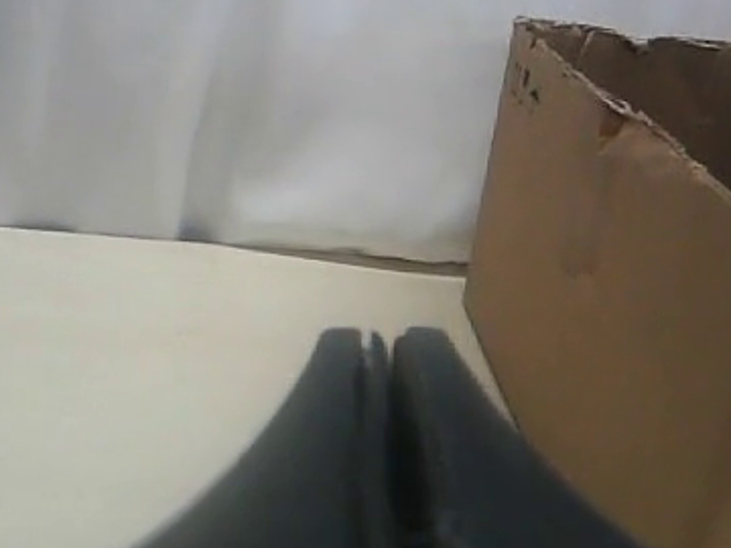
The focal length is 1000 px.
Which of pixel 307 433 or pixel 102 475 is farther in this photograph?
pixel 102 475

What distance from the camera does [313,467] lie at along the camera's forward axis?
0.276 feet

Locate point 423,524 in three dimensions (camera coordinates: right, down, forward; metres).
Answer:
(0.005, 0.020, 0.084)

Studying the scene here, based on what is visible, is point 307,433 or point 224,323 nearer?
point 307,433

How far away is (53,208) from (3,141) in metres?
0.055

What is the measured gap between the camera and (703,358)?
366 millimetres

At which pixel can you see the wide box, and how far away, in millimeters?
(667, 346), 392 millimeters

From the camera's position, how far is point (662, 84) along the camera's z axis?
2.084 ft

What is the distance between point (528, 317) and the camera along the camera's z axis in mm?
547

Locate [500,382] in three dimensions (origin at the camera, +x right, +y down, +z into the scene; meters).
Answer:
(0.079, 0.063, 0.590)

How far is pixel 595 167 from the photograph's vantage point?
466 mm

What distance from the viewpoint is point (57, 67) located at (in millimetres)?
622

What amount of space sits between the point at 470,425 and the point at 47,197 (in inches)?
24.23

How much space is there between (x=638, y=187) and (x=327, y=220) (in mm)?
317

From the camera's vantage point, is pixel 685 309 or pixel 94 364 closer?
pixel 685 309

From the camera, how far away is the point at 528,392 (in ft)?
1.780

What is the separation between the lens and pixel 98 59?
62.2 centimetres

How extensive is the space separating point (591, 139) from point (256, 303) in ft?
0.837
